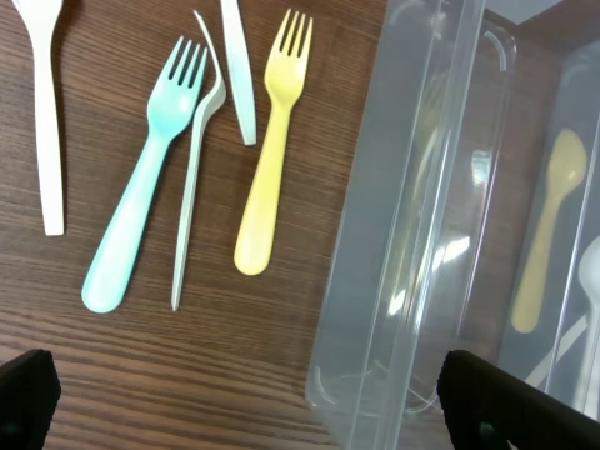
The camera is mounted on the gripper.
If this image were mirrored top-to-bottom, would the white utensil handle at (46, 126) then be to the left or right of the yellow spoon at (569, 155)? left
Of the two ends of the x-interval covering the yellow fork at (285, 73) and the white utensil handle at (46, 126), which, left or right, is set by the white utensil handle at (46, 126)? left
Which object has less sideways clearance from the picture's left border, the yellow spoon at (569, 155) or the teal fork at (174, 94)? the teal fork
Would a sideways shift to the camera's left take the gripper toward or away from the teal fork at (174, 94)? toward
